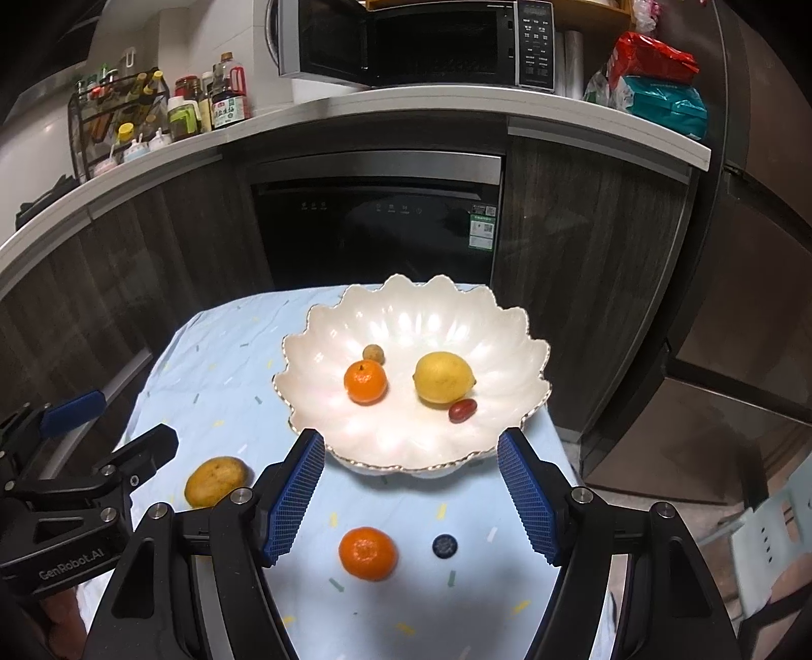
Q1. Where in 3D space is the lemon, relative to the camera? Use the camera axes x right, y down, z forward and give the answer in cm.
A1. (3.2, 2.6, 30.2)

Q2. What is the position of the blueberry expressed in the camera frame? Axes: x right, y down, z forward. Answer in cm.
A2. (2.7, 15.8, 21.6)

